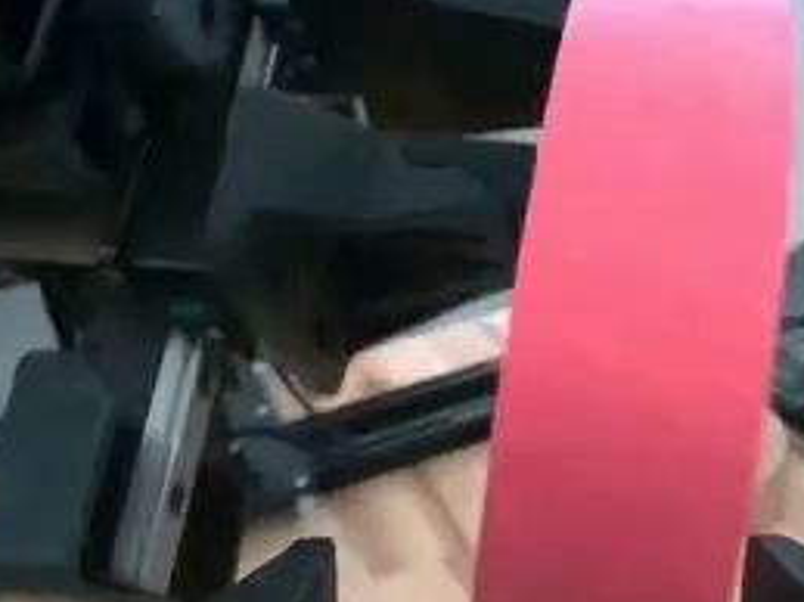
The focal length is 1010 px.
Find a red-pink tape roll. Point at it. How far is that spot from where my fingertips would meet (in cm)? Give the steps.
Where the fingertips would meet: pixel (551, 578), depth ≈ 10.9 cm
Red-pink tape roll: pixel (644, 305), depth ≈ 8.1 cm
Forward = object depth − fingertip depth = 8.1 − 10.9 = -2.8 cm
Right of the fingertips ≈ 0.5 cm
Down from the fingertips ≈ -2.7 cm
Total distance = √(forward² + right² + down²) = √((-2.8)² + 0.5² + (-2.7)²) = 3.9 cm
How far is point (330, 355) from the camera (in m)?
0.180
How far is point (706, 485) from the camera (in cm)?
8.2
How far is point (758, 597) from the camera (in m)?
0.101
